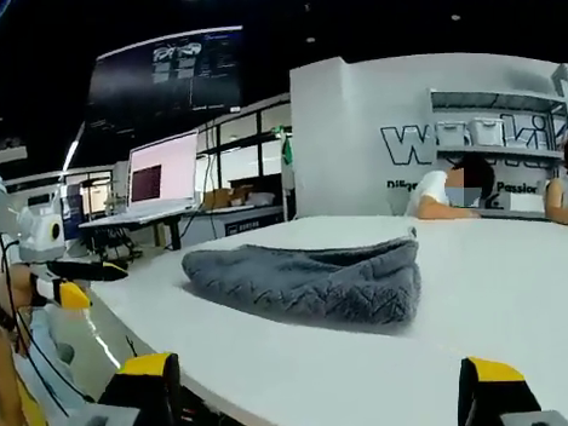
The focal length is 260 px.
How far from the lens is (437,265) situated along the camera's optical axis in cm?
39.8

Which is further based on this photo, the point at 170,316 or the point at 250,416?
the point at 170,316

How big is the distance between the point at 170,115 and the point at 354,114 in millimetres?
2574

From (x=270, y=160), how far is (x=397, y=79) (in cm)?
231.4

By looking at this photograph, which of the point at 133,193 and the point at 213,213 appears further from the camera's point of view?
the point at 213,213

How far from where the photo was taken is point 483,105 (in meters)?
2.073

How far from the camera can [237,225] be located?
2523mm

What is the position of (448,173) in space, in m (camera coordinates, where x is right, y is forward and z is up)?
(0.937, 1.243, 0.252)

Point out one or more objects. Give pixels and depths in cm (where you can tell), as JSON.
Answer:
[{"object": "dark hanging screen", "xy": [167, 73], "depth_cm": 72.3}, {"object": "towel", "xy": [308, 278]}]

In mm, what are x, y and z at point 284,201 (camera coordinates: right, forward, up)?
(-1, 2900, 130)

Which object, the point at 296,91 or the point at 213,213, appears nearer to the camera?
the point at 213,213

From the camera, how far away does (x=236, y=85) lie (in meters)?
0.770

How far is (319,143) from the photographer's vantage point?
3005mm

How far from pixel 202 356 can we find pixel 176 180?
68.7 centimetres

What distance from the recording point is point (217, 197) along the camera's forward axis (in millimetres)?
3097

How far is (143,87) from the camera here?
71.6 cm

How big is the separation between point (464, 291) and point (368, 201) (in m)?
2.644

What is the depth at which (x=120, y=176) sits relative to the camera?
496.2 cm
